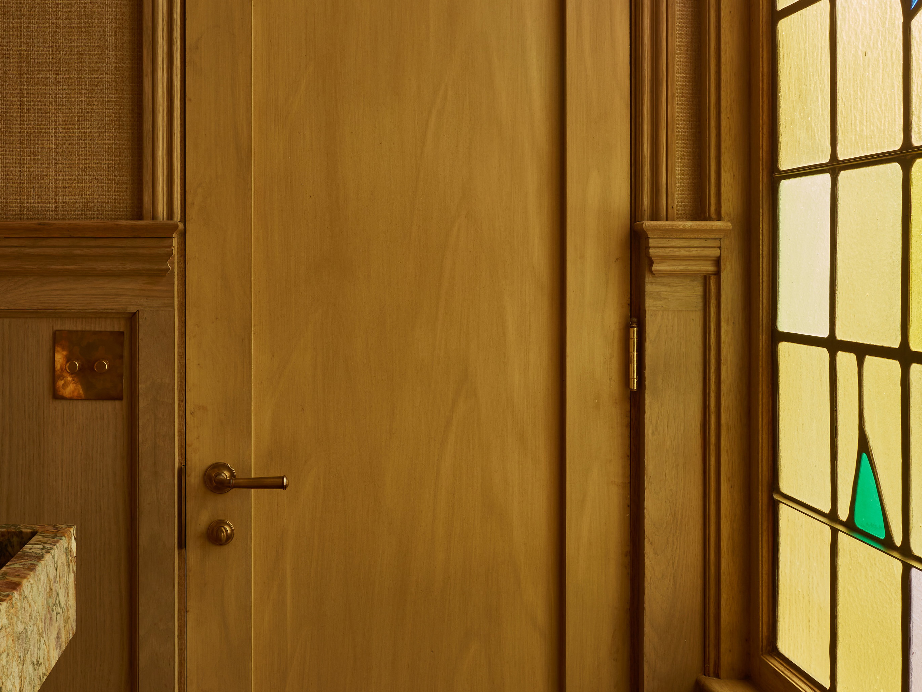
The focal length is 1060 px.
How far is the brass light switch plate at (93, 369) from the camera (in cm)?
197.4
